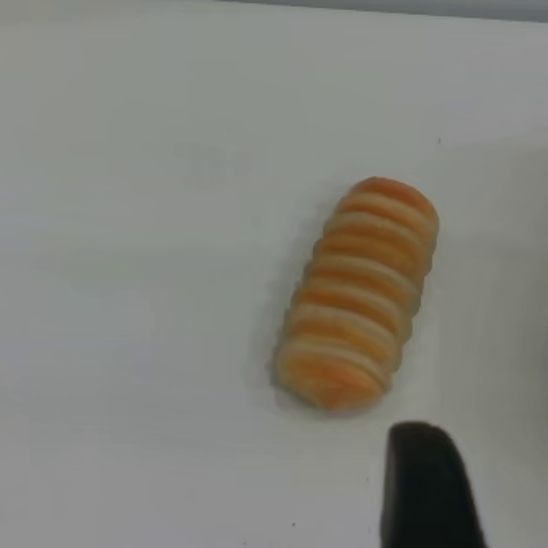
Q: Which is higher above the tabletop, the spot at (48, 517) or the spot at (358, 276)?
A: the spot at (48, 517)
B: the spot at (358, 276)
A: B
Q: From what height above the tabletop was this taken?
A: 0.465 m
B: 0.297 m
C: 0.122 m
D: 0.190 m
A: A
